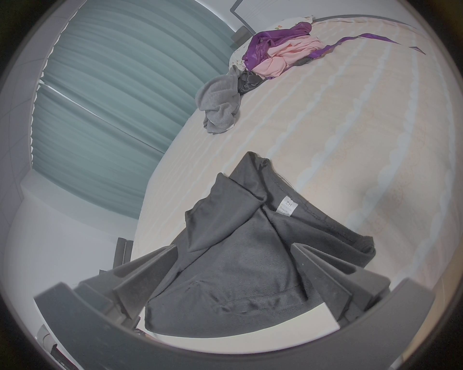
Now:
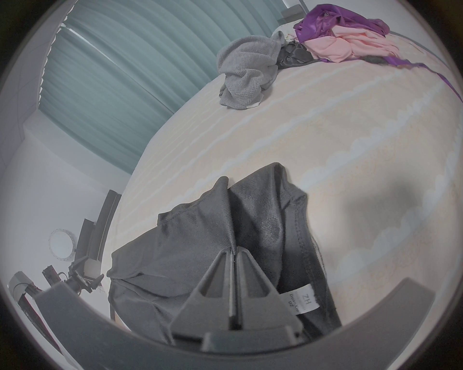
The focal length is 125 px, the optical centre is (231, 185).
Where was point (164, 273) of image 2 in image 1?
[201, 251]
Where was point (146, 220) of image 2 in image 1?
[171, 234]
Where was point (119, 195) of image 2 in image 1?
[129, 240]
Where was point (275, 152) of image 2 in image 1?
[250, 148]
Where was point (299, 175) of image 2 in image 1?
[265, 154]
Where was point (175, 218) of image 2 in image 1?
[197, 209]
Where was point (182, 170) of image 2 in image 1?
[193, 185]
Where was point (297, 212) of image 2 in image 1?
[268, 169]
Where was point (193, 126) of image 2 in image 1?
[190, 155]
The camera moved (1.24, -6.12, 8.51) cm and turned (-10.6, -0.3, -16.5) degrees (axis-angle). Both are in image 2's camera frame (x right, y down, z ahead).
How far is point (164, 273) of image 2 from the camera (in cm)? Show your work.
In image 1: (201, 251)
Lens distortion: too large to triangulate
Estimated depth ≈ 13.5 cm
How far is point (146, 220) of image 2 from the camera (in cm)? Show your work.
In image 1: (171, 234)
Lens distortion: too large to triangulate
Estimated depth ≈ 26.2 cm
